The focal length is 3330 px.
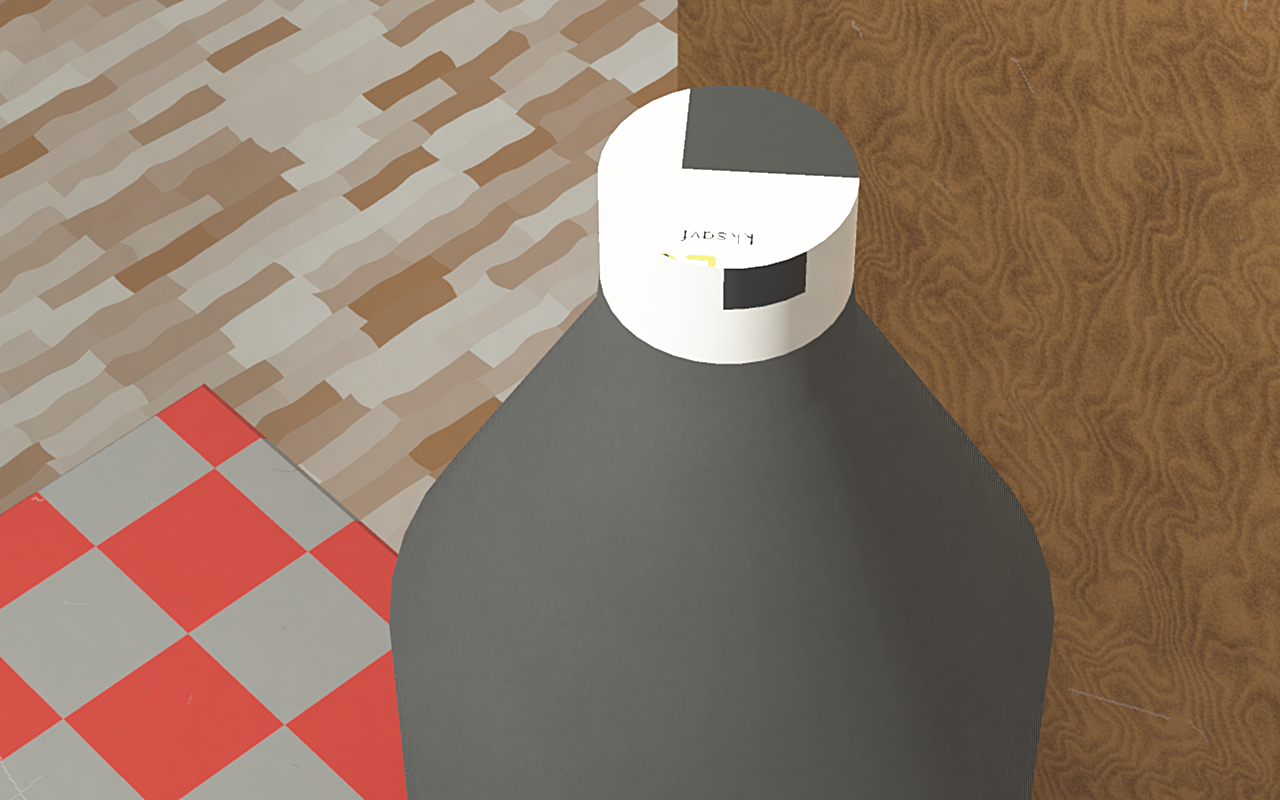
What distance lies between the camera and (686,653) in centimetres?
40.2

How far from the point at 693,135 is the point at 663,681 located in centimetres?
6.7

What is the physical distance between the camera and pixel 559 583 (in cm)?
40.7

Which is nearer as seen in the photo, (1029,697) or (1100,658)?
(1029,697)

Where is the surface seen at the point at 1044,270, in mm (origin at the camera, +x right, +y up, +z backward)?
(96, 31, -790)

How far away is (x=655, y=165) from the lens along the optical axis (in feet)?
1.260

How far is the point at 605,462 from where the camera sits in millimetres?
399

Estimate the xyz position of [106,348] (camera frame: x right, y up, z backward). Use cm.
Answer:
(-32.1, 3.1, -200.5)

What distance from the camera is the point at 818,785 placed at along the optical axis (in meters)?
0.409

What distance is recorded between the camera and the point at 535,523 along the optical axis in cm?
40.9

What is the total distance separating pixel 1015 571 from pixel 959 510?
17mm

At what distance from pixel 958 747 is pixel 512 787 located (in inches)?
2.21

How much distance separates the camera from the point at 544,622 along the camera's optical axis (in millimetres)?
409

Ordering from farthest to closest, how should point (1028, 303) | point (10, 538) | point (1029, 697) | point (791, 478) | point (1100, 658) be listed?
point (1100, 658) → point (1028, 303) → point (10, 538) → point (1029, 697) → point (791, 478)

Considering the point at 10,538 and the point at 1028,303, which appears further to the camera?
the point at 1028,303

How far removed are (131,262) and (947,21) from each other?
1.342 meters

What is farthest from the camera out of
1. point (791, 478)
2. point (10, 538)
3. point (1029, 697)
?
point (10, 538)

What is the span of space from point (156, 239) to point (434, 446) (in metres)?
0.248

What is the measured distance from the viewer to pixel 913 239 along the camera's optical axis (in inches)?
32.53

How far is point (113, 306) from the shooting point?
202.8 centimetres

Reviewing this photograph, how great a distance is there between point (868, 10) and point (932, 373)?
108 millimetres

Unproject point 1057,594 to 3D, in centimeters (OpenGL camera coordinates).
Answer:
(10.8, -5.0, -86.3)

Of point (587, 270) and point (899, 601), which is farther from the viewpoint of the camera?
point (587, 270)
